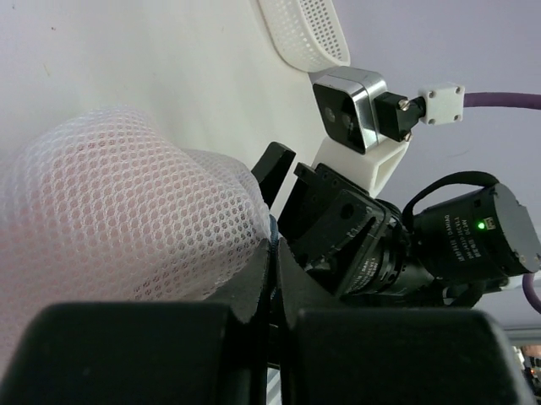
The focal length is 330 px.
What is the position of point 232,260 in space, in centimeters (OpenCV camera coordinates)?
(-1.8, 2.4, 14.5)

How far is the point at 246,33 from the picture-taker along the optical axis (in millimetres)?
578

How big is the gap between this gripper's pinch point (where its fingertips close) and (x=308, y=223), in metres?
0.060

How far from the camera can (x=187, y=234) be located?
13.5 centimetres

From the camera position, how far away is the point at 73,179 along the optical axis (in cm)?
12.1

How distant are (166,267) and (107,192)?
3.7cm

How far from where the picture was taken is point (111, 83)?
0.332 meters

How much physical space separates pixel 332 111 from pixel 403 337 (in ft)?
0.573

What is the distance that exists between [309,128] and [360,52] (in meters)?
0.242

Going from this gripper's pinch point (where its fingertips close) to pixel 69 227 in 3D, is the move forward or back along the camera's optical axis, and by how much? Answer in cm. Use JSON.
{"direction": "back", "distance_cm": 3.0}

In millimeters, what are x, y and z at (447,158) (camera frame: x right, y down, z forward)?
(370, -99, 706)

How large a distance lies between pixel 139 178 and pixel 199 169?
1.06 inches

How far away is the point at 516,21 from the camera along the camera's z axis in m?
0.605

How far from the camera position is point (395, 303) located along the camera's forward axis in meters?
0.244

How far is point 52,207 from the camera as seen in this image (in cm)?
11.8

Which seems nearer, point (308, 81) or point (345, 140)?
point (345, 140)

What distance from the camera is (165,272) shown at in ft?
0.434

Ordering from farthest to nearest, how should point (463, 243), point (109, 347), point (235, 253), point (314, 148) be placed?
point (314, 148) → point (463, 243) → point (235, 253) → point (109, 347)

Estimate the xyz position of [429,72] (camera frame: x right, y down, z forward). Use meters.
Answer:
(0.327, -0.280, 0.694)

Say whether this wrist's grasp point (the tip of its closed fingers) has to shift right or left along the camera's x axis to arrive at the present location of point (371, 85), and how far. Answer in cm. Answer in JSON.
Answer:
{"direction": "right", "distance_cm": 5.2}

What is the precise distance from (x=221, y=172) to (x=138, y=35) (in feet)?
1.020

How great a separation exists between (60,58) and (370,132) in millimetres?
287

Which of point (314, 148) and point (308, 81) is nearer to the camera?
point (314, 148)

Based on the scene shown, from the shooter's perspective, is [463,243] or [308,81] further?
[308,81]

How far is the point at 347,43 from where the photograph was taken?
30.45 inches

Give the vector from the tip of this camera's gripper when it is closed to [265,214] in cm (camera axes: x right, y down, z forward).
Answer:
(-0.3, -1.4, 0.6)

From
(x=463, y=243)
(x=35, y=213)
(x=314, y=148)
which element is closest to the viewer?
(x=35, y=213)
